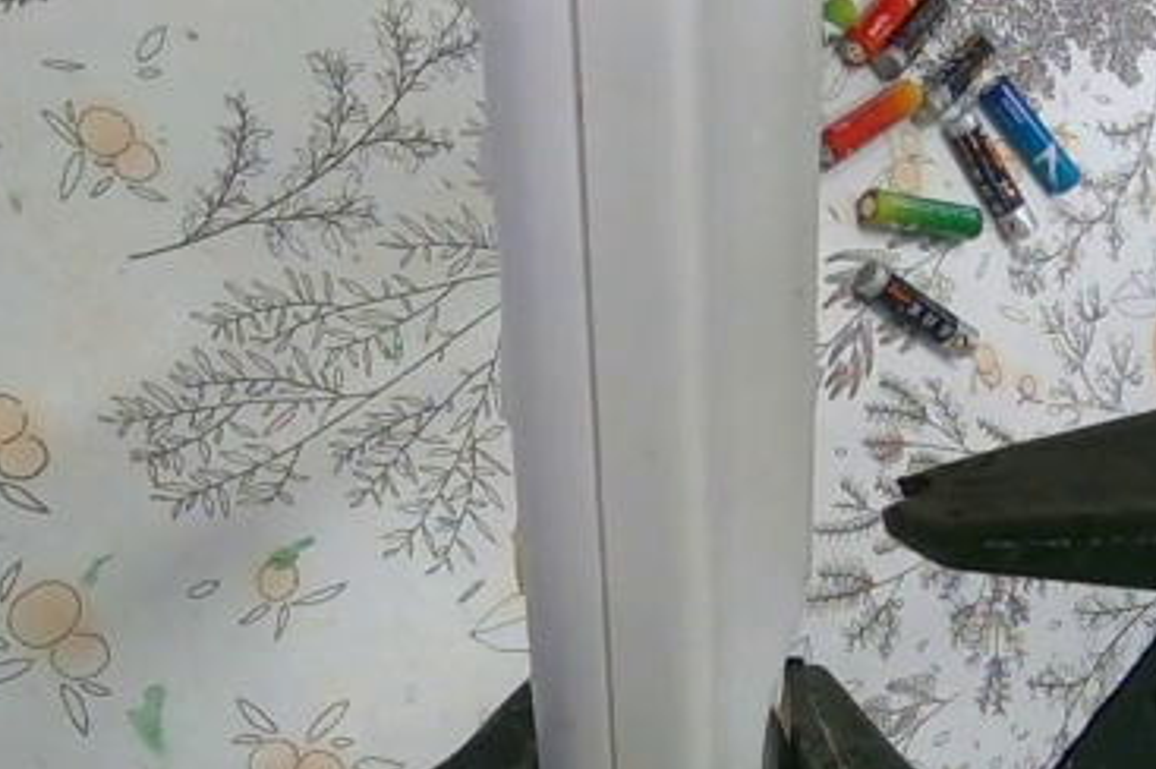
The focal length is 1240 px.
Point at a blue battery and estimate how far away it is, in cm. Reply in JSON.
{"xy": [1003, 102], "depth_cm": 38.6}
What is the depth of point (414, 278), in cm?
27.4
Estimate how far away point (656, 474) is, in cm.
8.3
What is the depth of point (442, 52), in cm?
28.3
